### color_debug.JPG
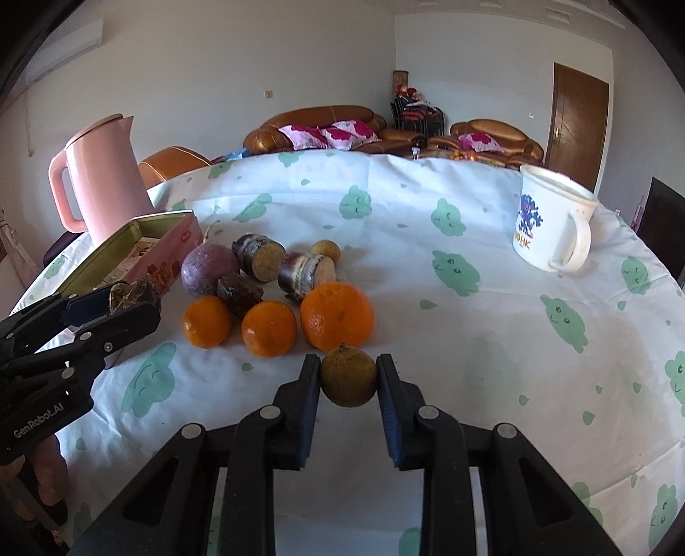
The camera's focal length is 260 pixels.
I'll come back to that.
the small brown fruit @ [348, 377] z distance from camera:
10.3 cm
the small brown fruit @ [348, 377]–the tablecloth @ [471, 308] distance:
13.3 cm
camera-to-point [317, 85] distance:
264.4 cm
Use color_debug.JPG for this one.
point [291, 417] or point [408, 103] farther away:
point [408, 103]
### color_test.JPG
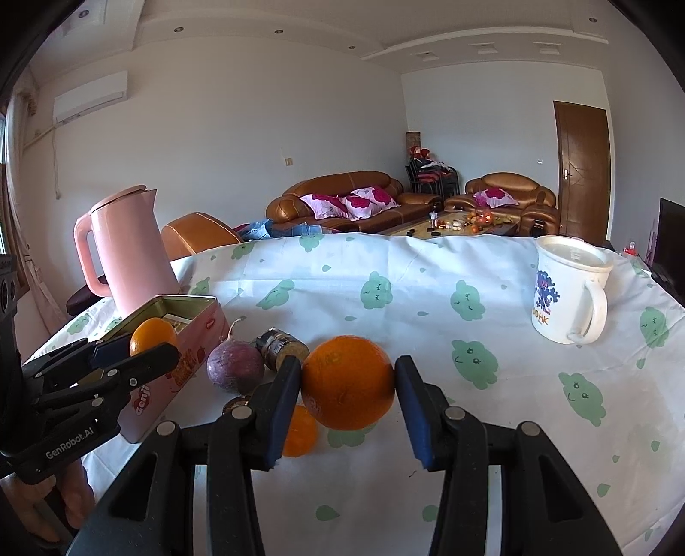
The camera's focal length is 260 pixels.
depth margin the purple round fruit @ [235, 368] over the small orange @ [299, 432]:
4.6 cm
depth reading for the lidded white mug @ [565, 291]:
18.6 cm
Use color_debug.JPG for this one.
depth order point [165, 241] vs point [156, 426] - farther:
point [165, 241]
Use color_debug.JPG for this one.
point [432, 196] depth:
32.2 cm
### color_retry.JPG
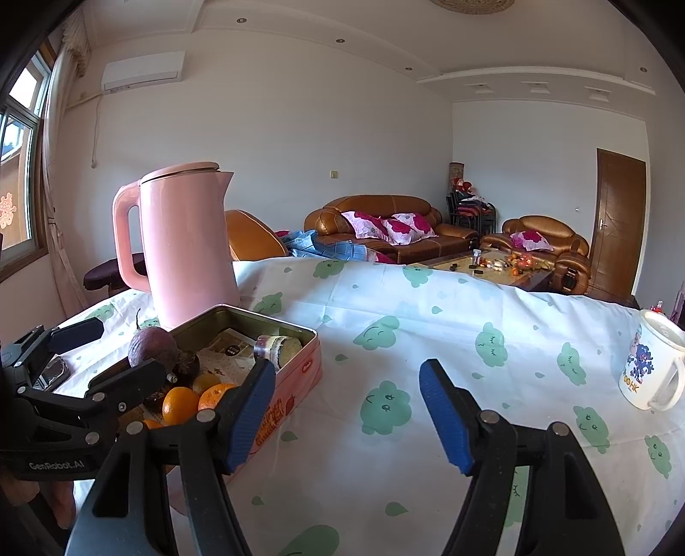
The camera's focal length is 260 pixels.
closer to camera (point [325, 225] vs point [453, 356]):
point [453, 356]
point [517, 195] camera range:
328.7 cm
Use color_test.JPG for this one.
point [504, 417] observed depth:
14.9 cm
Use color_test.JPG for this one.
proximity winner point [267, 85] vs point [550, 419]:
point [550, 419]
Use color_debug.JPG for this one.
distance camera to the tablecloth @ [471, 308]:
18.9 cm
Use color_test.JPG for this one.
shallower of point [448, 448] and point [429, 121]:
point [448, 448]
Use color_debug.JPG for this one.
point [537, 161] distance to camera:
238.4 cm
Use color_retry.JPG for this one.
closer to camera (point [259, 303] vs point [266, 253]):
point [259, 303]
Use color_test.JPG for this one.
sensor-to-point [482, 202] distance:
285.0 cm
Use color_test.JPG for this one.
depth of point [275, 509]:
11.1 cm
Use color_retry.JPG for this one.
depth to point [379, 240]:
234.9 cm
